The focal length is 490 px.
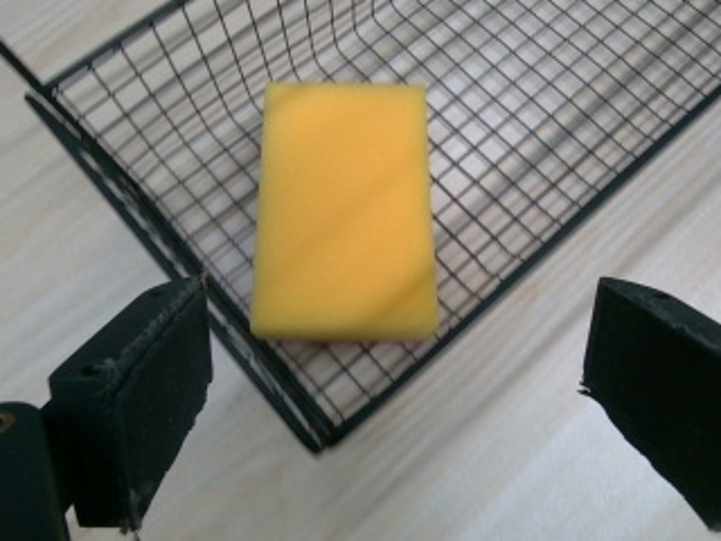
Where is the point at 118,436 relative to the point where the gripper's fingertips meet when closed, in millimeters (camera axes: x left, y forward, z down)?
(40, -50, 14)

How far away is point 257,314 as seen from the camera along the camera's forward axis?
17.5 centimetres

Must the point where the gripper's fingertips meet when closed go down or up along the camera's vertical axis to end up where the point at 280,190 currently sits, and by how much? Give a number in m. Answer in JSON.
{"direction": "up", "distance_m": 0.038}

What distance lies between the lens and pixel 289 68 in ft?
0.809

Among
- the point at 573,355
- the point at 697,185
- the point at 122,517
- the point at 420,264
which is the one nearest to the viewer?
the point at 122,517

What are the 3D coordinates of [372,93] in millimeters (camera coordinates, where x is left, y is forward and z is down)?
(-5, 203, -74)

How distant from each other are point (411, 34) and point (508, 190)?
98 mm

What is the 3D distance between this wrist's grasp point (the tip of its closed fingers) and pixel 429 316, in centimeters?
6.6

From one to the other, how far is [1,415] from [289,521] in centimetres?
15.4

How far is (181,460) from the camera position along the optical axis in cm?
19.7

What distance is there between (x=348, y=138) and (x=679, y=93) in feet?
0.574

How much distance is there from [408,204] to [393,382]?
69mm

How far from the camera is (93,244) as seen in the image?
22.2cm

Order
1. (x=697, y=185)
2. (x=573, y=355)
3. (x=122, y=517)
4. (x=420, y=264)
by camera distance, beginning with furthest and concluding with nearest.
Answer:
(x=697, y=185) > (x=573, y=355) > (x=420, y=264) > (x=122, y=517)

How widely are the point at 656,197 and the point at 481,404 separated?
12.9 cm

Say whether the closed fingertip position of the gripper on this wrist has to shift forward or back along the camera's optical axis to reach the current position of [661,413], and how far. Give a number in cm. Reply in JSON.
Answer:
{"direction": "back", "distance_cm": 3.5}

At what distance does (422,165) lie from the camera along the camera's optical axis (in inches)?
7.66

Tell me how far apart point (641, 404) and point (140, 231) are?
13.0 cm

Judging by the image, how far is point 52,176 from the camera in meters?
0.231

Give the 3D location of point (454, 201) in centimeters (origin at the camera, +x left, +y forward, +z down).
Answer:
(-4.3, 22.8, -3.2)

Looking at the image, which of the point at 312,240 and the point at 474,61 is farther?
the point at 474,61

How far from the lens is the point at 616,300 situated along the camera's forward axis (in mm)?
88

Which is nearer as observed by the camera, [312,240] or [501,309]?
[312,240]

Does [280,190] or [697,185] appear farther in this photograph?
[697,185]

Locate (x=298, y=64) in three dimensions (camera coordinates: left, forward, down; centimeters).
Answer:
(3.1, 24.7, -10.5)

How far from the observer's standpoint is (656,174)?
0.232 meters

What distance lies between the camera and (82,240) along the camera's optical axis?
8.76 inches
